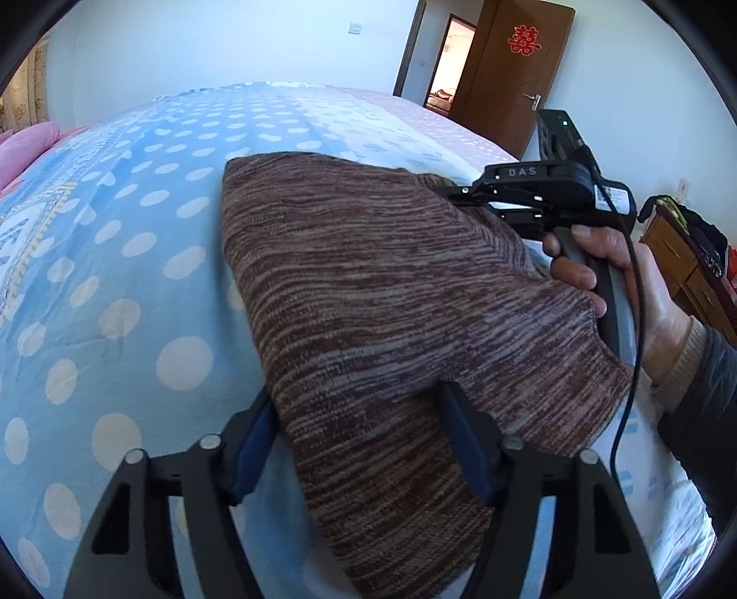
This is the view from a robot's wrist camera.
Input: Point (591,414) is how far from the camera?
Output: Approximately 115 millimetres.
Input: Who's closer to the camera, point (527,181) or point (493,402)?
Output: Point (493,402).
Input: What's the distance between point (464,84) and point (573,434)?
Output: Approximately 3008 millimetres.
